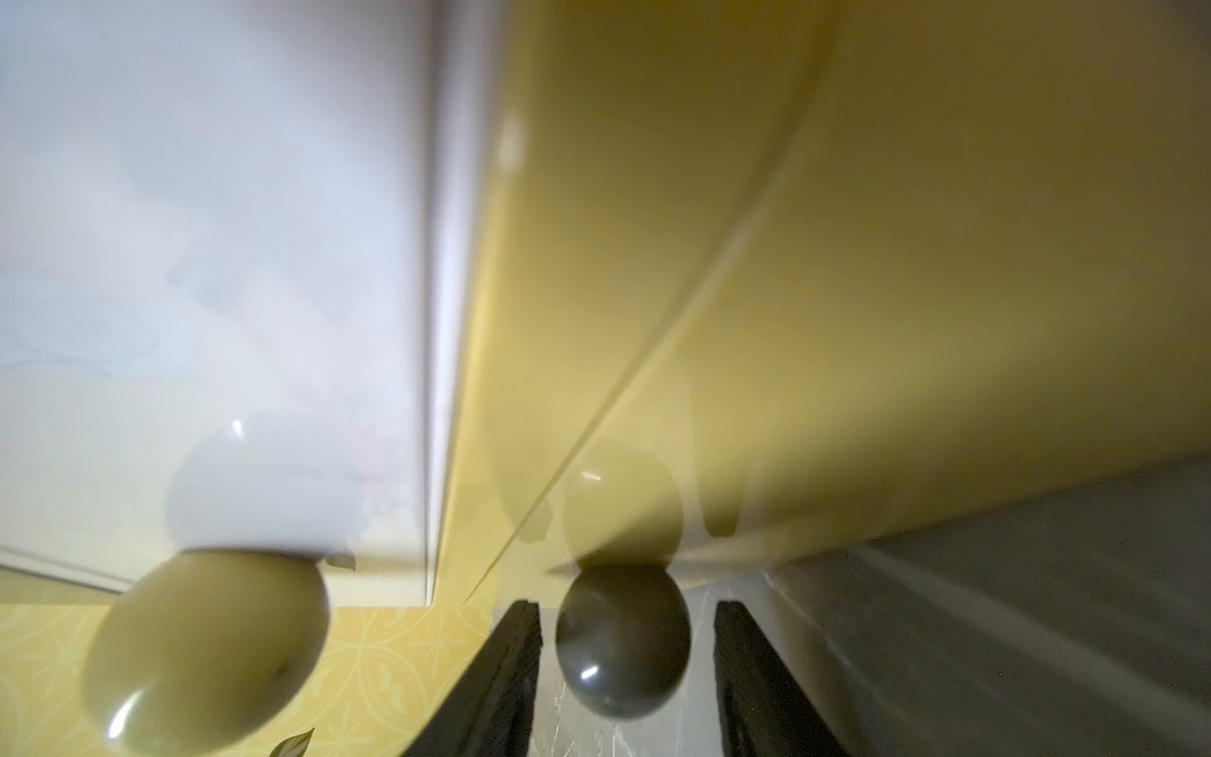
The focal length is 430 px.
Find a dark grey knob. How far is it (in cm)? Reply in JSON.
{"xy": [623, 638], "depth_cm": 8.3}
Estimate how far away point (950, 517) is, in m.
0.06
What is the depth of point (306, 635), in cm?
7.2
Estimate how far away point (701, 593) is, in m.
0.12
